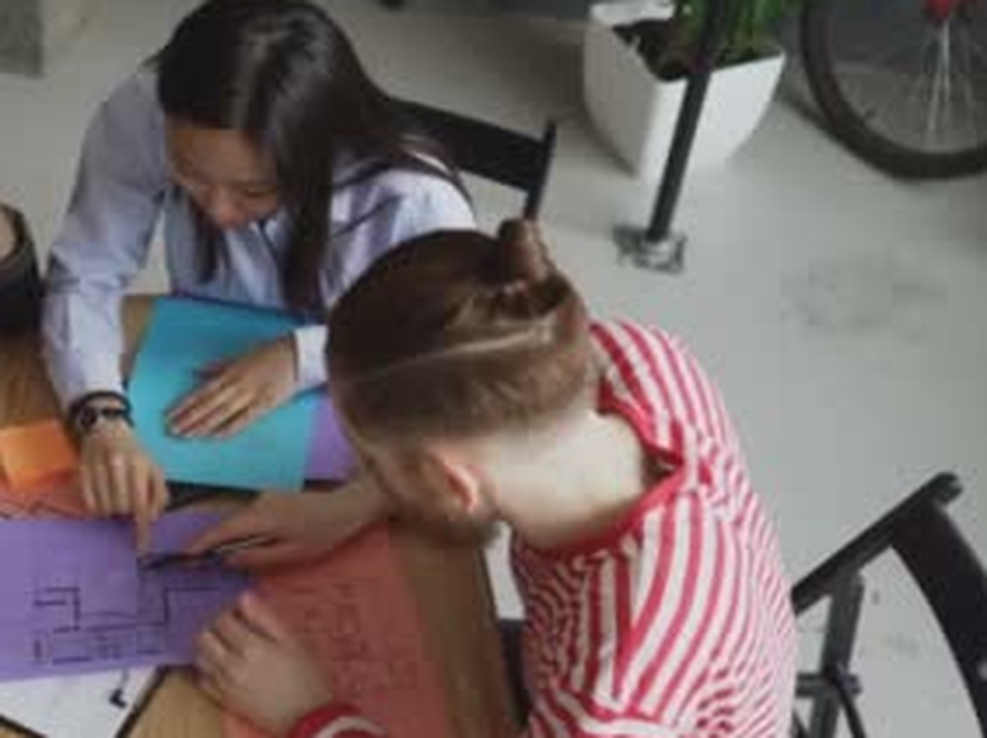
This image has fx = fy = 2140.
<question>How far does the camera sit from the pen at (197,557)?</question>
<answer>1.97 metres</answer>
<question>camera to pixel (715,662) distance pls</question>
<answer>1.62 metres</answer>
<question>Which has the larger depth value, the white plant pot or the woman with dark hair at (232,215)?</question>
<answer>the white plant pot</answer>
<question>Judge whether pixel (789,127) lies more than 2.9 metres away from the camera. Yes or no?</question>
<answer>yes</answer>
